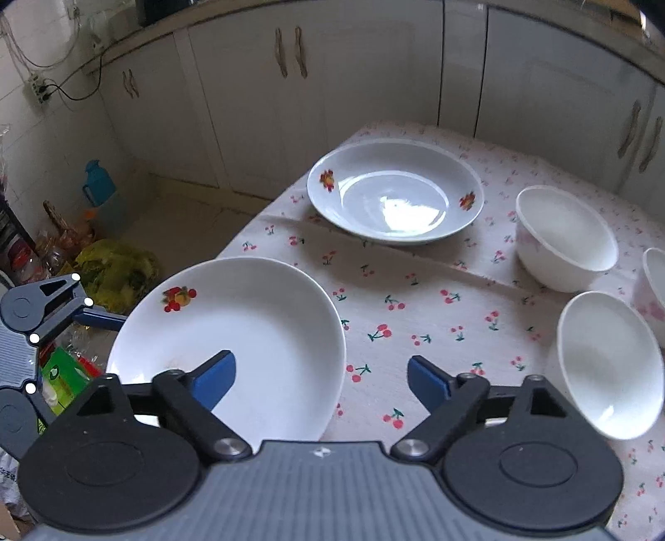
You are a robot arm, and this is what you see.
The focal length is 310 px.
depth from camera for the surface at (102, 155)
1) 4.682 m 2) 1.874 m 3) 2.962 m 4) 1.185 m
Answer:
4
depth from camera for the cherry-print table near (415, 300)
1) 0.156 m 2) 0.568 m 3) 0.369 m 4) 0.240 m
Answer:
4
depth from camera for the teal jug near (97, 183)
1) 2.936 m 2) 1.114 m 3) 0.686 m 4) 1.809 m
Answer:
2
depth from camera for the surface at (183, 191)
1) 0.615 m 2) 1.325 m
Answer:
2
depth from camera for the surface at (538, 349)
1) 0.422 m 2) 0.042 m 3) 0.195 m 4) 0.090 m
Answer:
3
